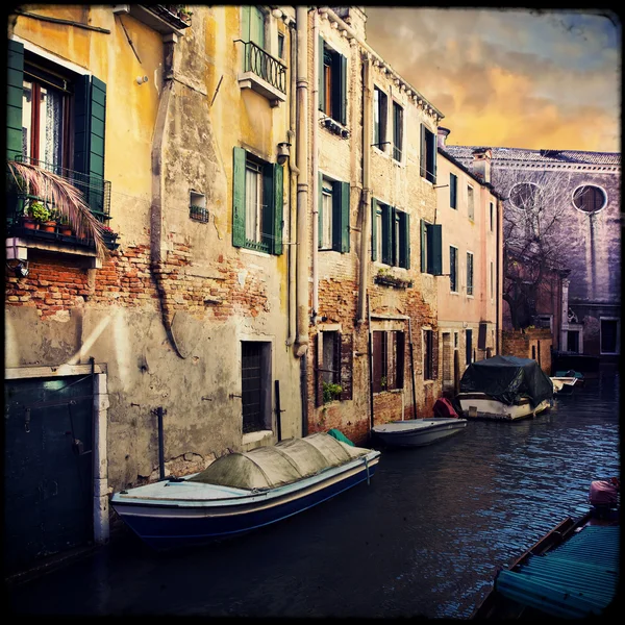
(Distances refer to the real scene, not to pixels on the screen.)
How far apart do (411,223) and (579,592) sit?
44.2ft

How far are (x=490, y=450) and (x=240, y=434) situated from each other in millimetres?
7304

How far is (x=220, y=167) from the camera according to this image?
9.76 metres

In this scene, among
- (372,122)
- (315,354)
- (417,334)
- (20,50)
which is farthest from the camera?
(417,334)

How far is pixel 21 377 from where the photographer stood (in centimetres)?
672

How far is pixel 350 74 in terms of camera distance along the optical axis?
1425 centimetres

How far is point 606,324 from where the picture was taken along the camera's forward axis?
3781 cm

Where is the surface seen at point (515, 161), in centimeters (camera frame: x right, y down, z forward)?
(1192, -886, 3672)

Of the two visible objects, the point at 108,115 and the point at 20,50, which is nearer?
the point at 20,50

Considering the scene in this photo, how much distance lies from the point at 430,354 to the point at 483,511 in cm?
922

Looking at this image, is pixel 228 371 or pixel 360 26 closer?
pixel 228 371

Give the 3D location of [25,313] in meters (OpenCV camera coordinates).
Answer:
(-3.12, 0.01, 6.79)

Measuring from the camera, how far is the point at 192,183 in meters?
9.12

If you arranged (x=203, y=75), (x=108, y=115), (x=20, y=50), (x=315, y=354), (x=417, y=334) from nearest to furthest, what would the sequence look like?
(x=20, y=50) < (x=108, y=115) < (x=203, y=75) < (x=315, y=354) < (x=417, y=334)

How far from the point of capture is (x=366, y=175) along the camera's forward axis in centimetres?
1455

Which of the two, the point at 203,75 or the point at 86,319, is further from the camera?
the point at 203,75

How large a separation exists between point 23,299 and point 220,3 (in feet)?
16.9

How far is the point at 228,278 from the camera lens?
997 cm

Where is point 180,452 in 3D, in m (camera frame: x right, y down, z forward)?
(-1.87, 1.99, 8.88)

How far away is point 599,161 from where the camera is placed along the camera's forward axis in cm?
3791

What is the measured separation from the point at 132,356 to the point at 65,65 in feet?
11.8

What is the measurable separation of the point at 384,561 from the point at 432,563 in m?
0.60

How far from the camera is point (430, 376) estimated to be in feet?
61.8
